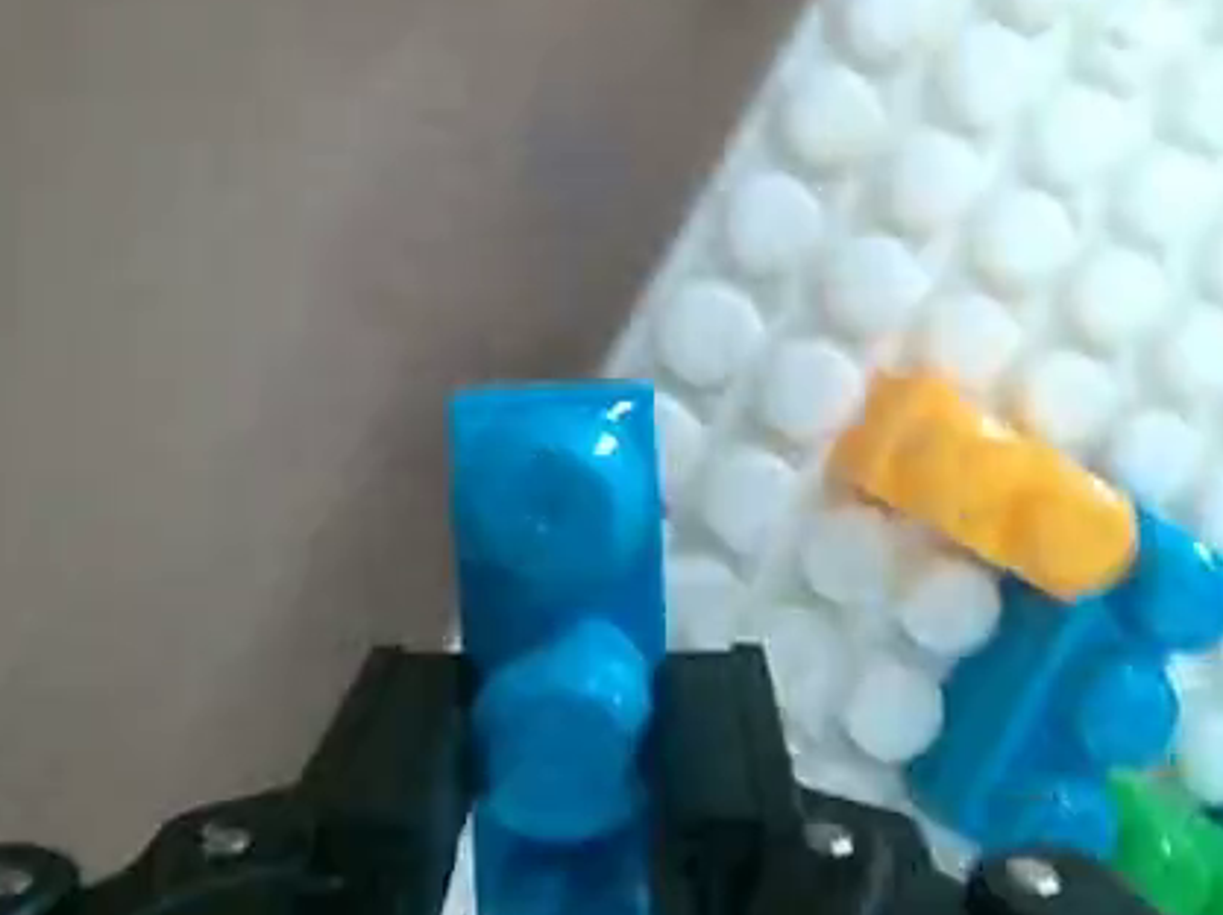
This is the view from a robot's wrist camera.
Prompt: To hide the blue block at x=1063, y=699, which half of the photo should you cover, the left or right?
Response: Right.

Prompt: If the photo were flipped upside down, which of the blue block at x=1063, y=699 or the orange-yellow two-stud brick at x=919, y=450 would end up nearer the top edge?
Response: The blue block.

